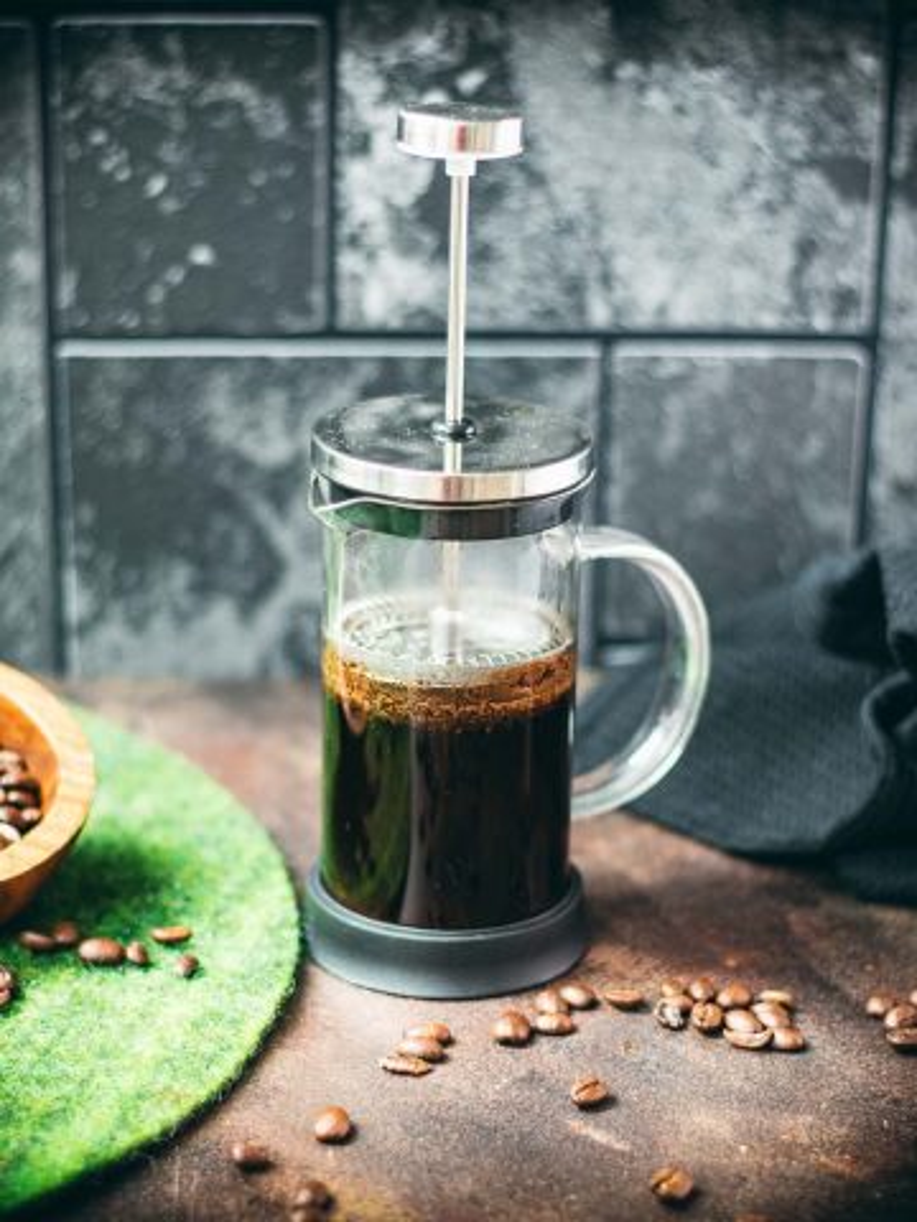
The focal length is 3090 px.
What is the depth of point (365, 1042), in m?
0.839
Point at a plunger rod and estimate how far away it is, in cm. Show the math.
Position in the image: (457, 288)
Opposite edges: (452, 426), (459, 164)
Size in pixels = √((459 − 452)² + (426 − 164)²) = 262 px
Physical size ≈ 6.9 cm
Distance = focal length × physical size ÷ size in pixels = 3090 × 6.9 ÷ 262 = 81.4 cm
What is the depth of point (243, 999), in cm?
84.8
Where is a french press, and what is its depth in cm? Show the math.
Position in the image: (467, 665)
Opposite edges: (459, 994), (475, 108)
Size in pixels = √((475 − 459)² + (994 − 108)²) = 886 px
Physical size ≈ 24.3 cm
Distance = focal length × physical size ÷ size in pixels = 3090 × 24.3 ÷ 886 = 84.7 cm
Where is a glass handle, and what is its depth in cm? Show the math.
Position in the image: (671, 686)
Opposite edges: (638, 795), (663, 553)
Size in pixels = √((663 − 638)² + (795 − 553)²) = 243 px
Physical size ≈ 7.0 cm
Distance = focal length × physical size ÷ size in pixels = 3090 × 7.0 ÷ 243 = 89.0 cm
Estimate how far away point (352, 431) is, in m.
0.831
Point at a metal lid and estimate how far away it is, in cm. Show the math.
Position in the image: (449, 464)
Opposite edges: (312, 446), (592, 456)
Size in pixels = √((592 − 312)² + (456 − 446)²) = 280 px
Physical size ≈ 7.4 cm
Distance = focal length × physical size ÷ size in pixels = 3090 × 7.4 ÷ 280 = 81.7 cm
